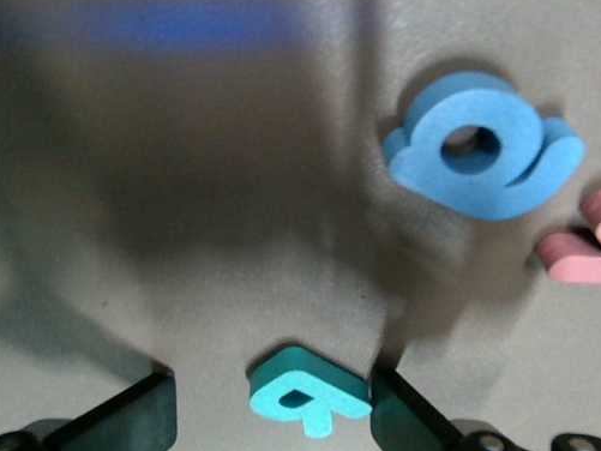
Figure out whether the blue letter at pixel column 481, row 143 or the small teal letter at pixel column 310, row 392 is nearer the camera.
The blue letter is closest.
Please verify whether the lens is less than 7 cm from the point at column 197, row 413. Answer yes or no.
no
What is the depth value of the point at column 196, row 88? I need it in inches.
The depth is 3.1 in.
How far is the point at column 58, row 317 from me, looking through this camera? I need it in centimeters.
Close to 11.8 cm.
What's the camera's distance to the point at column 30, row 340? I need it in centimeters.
It's 12.3 cm away.
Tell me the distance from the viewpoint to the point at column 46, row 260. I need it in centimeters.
Around 10.5 cm.
